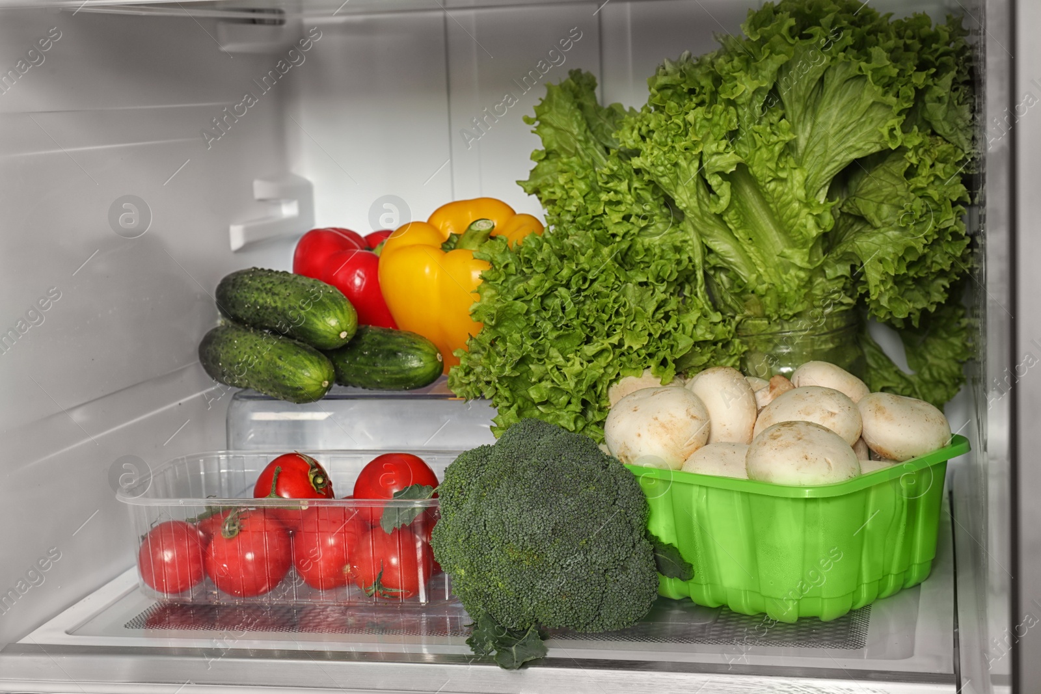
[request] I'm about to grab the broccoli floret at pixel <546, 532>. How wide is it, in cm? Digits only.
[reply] 13.0
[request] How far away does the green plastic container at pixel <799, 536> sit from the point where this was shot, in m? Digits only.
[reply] 0.768
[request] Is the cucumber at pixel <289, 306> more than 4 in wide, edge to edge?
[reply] no
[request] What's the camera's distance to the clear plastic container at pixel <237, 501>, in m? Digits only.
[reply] 0.845
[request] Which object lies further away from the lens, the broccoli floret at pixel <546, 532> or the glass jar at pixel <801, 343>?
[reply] glass jar
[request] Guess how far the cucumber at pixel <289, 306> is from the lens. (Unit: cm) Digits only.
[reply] 98.4
